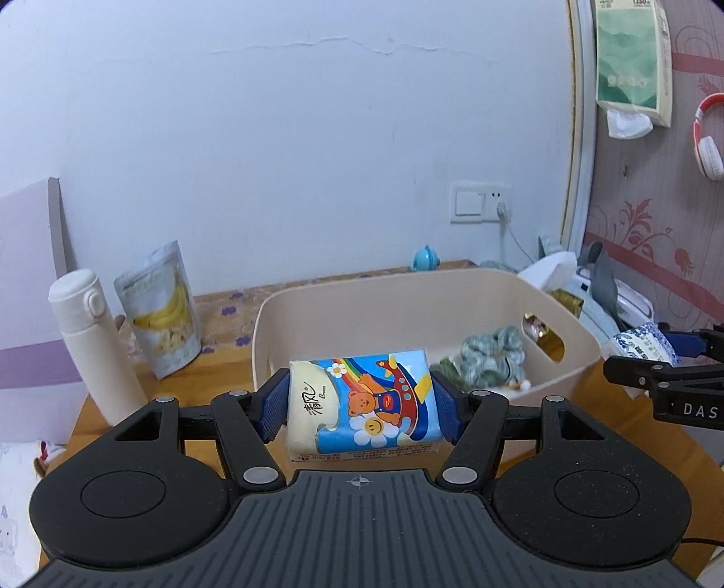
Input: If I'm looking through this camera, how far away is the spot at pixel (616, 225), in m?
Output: That's 0.664 m.
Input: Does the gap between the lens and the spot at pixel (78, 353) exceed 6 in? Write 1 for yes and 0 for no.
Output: 1
